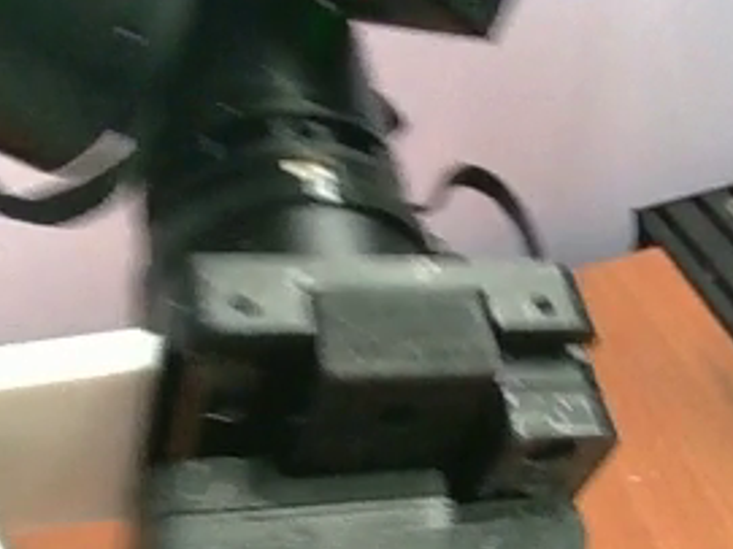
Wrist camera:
Compared with the spot at pixel (447, 158), is the spot at pixel (436, 315) closer to the camera? True or false?
true
Need the closer of the spot at pixel (177, 166) and the spot at pixel (420, 393) to the camera. Reply in plain English.
The spot at pixel (420, 393), by the look of it.
Let me know the depth of the spot at pixel (369, 204). Round it. Reply in plain English.
Its depth is about 8 in.
The spot at pixel (720, 293) — depth? Round it. Reply in plain English.
It's roughly 27 in from the lens.
What depth would a depth sensor at the camera report for the spot at pixel (282, 455)? Round it. Reply in plain English.
Somewhere near 6 in.
I want to know how far the spot at pixel (447, 158) is from the spot at pixel (282, 455). Round it. Reply in plain English.
Looks like 24 in.
